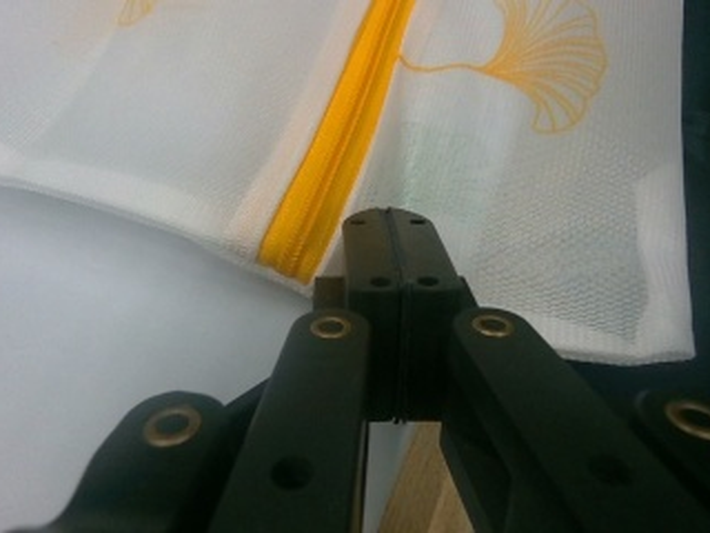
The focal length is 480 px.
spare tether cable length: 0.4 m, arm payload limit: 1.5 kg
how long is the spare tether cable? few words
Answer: 0.4 m
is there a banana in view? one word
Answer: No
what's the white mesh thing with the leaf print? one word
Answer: bag
Distance of the zipper at 333,145 from the lens? (Unit: millimetres)
Answer: 120 mm.
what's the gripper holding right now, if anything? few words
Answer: nothing, the jaws are closed
